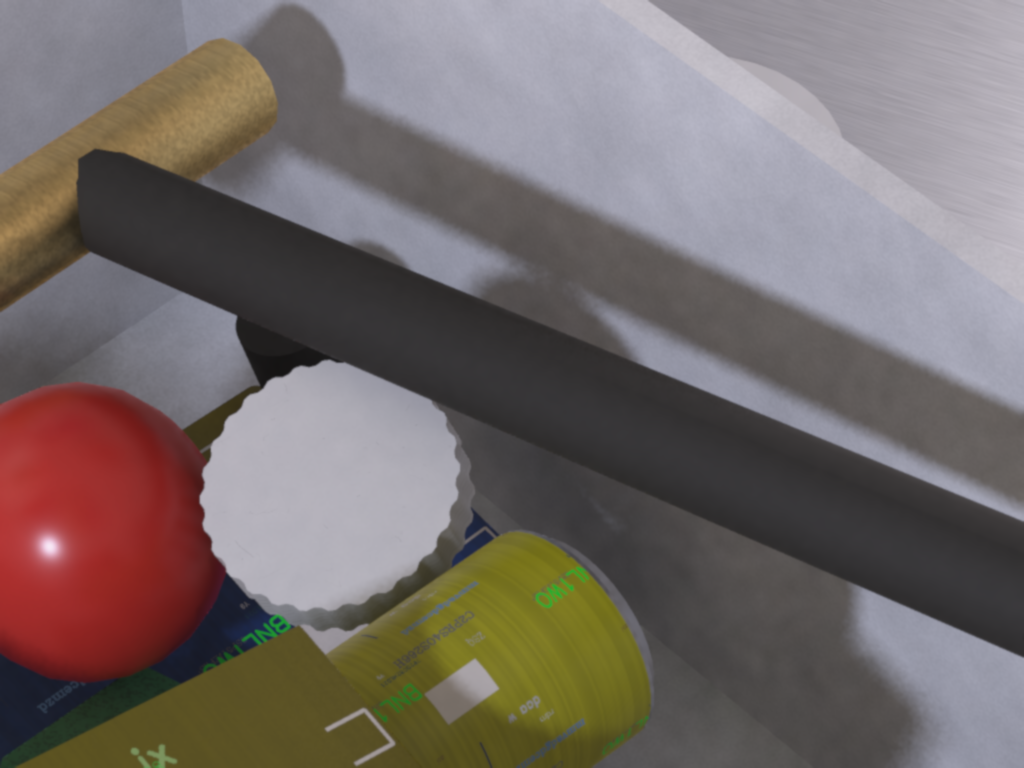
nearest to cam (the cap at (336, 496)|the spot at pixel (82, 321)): The cap at (336, 496).
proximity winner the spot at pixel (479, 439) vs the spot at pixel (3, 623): The spot at pixel (3, 623).
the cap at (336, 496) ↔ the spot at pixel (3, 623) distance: 3 inches.
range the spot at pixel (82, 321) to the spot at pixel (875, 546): 15 inches.
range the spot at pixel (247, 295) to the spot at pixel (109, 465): 2 inches.
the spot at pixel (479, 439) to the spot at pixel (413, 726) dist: 10 inches.
